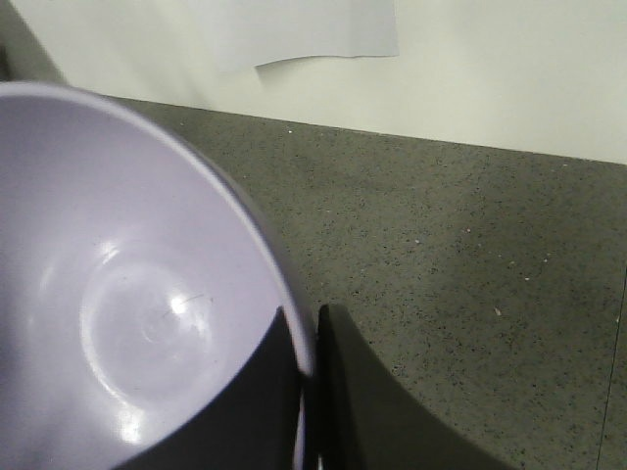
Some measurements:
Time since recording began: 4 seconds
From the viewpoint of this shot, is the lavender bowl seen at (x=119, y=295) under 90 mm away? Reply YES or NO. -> NO
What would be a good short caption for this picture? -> Pale bowl beside a robot gripper
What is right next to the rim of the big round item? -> The dark gripper parts are right next to the bowl's rim.
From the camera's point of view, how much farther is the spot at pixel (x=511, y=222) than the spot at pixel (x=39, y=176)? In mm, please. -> about 332 mm
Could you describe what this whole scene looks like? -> A shiny, pale lavender bowl fills the left side of the view, with dark gripper parts beside its rim. Behind it is a dark, speckled grey surface that meets a pale wall or panel. A white sheet-like piece hangs at the top.
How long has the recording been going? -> The recording has been going for 4 seconds.
